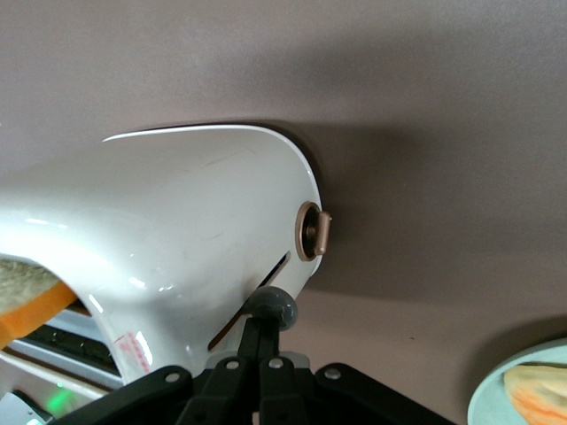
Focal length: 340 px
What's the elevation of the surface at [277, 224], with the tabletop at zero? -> 3.0 in.
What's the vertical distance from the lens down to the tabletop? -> 9.0 in.
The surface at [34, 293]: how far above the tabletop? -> 6.4 in.
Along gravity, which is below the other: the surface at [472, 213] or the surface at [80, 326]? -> The surface at [472, 213].
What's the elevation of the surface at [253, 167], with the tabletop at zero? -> 2.5 in.
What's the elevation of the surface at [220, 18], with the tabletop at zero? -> 0.0 in.
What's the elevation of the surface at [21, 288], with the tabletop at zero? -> 6.4 in.
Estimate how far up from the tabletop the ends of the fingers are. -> 5.1 in.
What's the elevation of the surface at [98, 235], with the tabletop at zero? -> 6.1 in.
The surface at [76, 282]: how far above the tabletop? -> 6.4 in.
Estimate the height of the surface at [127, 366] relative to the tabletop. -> 6.4 in.
